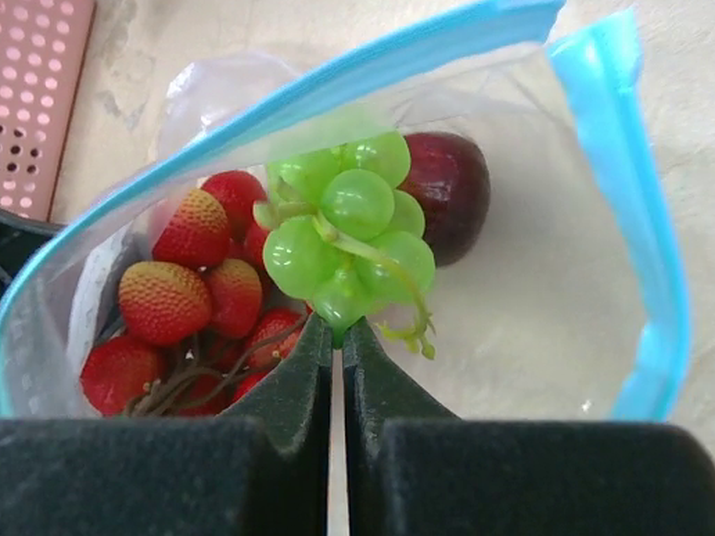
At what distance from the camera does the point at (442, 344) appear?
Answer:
The point at (442, 344) has a depth from the camera of 250 mm.
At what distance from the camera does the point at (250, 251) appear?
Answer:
The point at (250, 251) has a depth from the camera of 280 mm.
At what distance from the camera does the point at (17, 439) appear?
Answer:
The point at (17, 439) has a depth from the camera of 33 mm.
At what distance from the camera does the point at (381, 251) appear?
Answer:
The point at (381, 251) has a depth from the camera of 139 mm.
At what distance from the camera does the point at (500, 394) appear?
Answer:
The point at (500, 394) has a depth from the camera of 233 mm.
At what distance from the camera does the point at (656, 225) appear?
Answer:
The point at (656, 225) has a depth from the camera of 188 mm.
